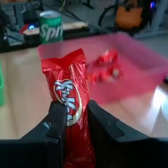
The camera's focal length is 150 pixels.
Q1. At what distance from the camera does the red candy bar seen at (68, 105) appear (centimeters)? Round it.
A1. approximately 9 cm

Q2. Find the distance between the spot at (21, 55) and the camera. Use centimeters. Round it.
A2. approximately 46 cm

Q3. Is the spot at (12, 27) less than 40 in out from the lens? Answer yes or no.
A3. yes

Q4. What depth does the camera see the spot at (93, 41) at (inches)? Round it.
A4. approximately 17 in

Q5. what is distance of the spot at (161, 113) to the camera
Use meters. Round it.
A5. approximately 0.21 m

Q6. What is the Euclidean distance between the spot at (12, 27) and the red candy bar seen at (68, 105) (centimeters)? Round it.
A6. approximately 50 cm

